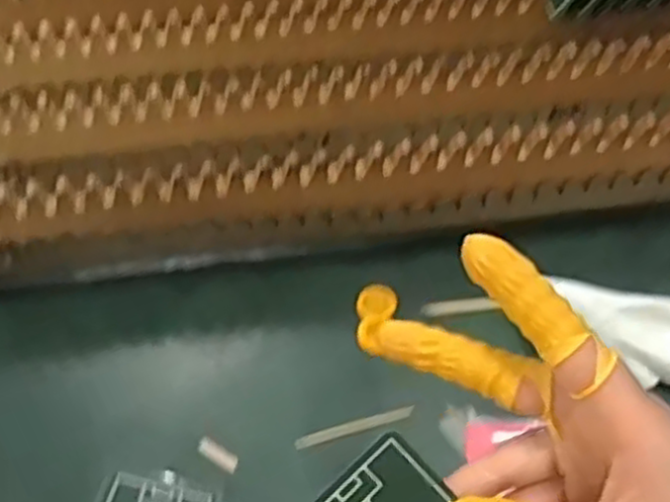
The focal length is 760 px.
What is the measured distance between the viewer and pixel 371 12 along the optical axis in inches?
17.87

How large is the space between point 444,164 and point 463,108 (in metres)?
0.054

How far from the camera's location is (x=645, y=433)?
9.45 inches

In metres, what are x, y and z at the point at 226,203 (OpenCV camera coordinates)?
(-0.054, -0.022, 0.394)

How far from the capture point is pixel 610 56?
1.414ft

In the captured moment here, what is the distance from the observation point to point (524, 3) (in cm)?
46.2

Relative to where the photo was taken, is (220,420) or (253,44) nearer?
(220,420)

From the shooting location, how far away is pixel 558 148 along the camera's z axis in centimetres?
39.7

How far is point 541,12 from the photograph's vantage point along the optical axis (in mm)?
467

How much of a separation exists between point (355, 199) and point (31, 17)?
9.03 inches

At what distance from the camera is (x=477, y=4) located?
0.461 m

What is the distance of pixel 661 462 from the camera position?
0.238 meters

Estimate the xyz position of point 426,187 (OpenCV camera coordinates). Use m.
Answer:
(0.048, -0.031, 0.404)

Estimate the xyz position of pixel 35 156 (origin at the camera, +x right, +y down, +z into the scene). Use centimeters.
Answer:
(-15.9, -4.8, 42.2)

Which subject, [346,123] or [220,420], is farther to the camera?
[346,123]

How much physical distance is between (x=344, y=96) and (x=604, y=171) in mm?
146

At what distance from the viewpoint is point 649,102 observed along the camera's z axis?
17.67 inches

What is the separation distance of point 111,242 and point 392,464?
0.221m

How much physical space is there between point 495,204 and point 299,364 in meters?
0.140

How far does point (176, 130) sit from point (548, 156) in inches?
7.83
